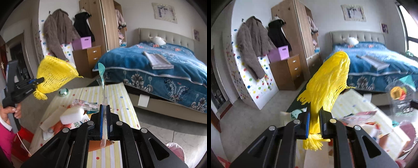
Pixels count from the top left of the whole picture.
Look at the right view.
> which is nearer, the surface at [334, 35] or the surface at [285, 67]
The surface at [285, 67]
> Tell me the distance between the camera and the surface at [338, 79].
About 101 millimetres
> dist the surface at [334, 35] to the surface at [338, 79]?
About 2401 millimetres
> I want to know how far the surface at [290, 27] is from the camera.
About 1134 millimetres
